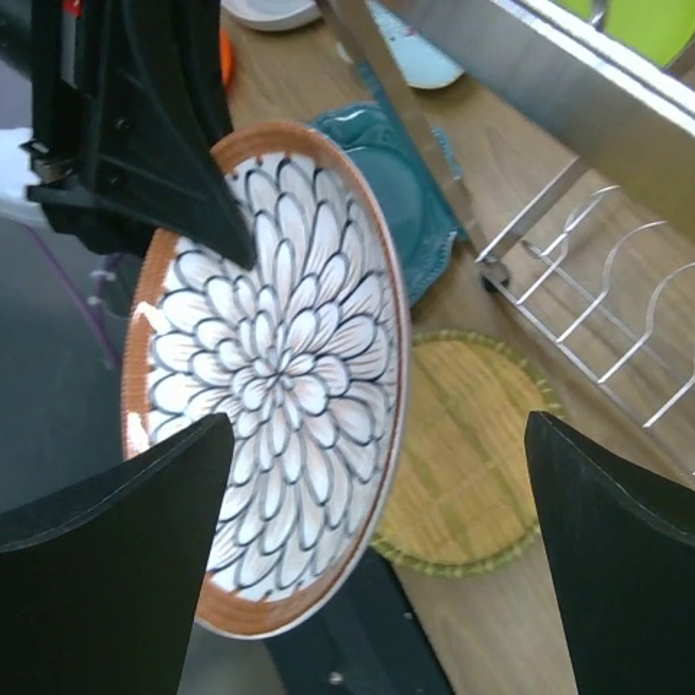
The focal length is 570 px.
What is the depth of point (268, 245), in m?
0.26
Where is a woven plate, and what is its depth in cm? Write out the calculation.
Position in the image: (461, 514)
Edges: (447, 575), (494, 340)
Size in the image = √((494 - 447)² + (575 - 340)²) = 240 px
Real size ≈ 17.0 cm
Distance = focal length · real size / size in the image = 570 · 17.0 / 240 = 40.4 cm
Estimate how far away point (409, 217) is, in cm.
47.1
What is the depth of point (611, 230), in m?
0.42
